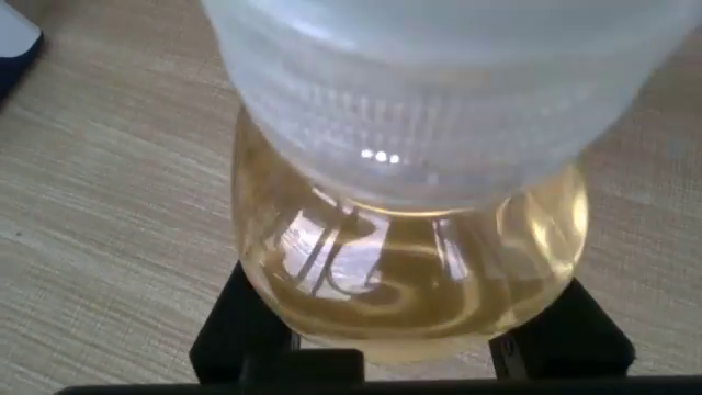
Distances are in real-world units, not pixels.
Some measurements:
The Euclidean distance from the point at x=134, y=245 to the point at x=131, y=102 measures 10.2 centimeters.
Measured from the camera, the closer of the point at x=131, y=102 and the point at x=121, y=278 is the point at x=121, y=278.
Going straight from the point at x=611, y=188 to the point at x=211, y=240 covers 24.7 centimeters.
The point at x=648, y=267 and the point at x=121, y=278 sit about 30.4 centimeters from each other.
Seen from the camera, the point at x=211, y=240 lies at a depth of 21.2 centimeters.
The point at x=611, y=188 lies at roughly 22.2 centimeters from the camera.
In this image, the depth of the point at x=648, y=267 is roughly 20.7 centimeters.
